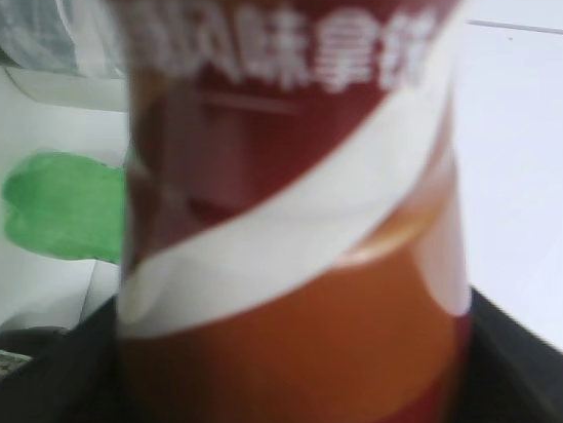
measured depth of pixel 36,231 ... 26.7 cm
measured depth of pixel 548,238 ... 45.4 cm
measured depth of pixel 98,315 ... 9.4 cm
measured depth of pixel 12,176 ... 27.5 cm
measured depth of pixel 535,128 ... 45.0 cm
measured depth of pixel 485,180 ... 45.5 cm
